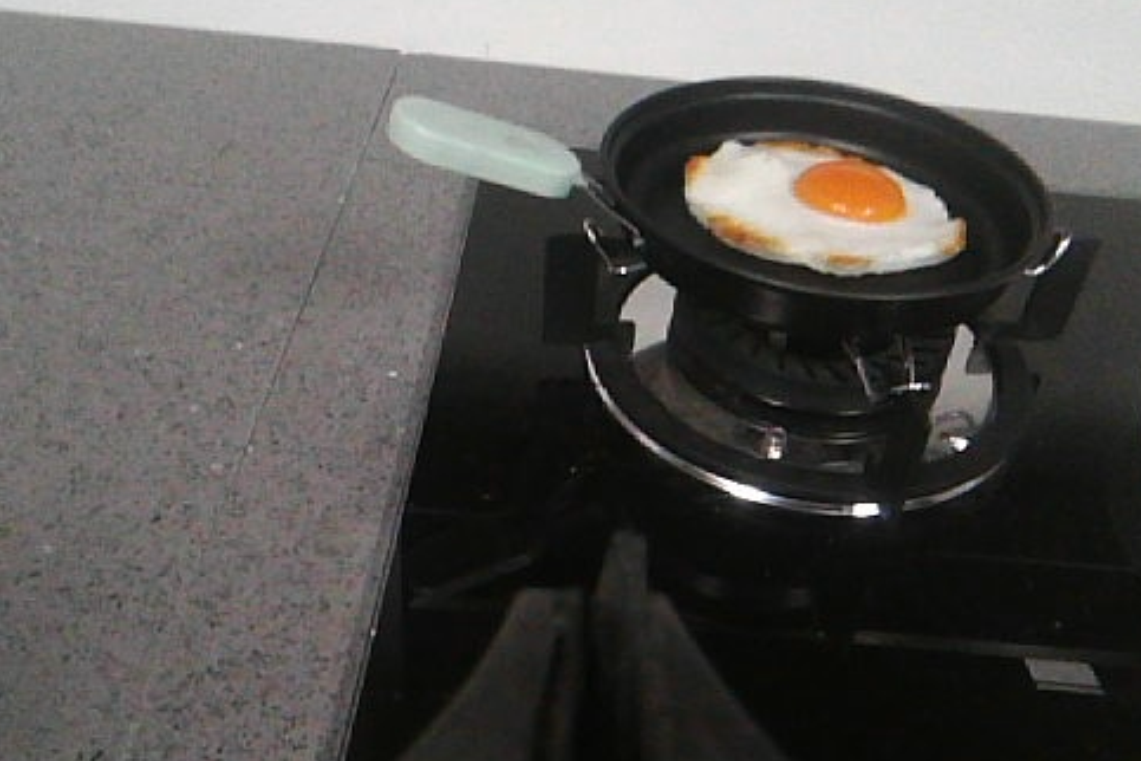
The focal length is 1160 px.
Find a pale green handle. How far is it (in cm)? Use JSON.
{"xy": [480, 145], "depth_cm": 36.6}
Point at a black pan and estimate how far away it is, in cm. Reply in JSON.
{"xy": [825, 109], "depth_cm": 48.0}
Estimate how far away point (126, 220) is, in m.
0.520
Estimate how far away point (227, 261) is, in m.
0.502
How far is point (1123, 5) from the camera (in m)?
0.656
